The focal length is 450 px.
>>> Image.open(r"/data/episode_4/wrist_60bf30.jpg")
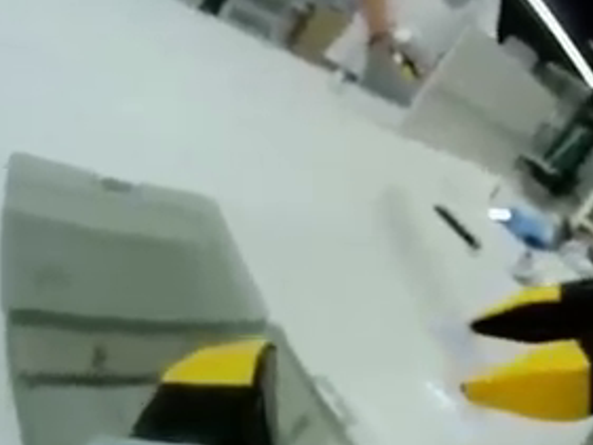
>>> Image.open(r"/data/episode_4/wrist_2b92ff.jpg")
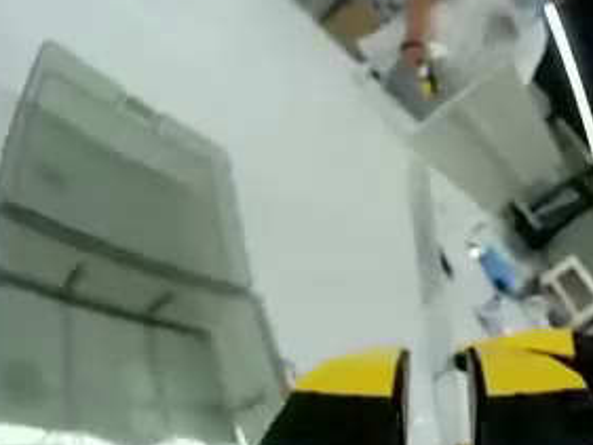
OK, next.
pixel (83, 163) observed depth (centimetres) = 23.6
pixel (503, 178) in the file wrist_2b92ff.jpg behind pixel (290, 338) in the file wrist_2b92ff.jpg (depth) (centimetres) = 111.4
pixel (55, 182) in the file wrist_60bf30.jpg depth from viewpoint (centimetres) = 26.9
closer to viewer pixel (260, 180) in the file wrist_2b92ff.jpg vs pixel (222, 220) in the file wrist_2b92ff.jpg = pixel (222, 220) in the file wrist_2b92ff.jpg
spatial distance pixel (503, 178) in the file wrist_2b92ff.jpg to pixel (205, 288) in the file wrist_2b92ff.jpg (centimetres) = 144.5
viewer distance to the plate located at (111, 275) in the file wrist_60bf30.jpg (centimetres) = 25.6
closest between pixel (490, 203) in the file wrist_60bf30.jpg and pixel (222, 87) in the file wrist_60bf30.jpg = pixel (222, 87) in the file wrist_60bf30.jpg
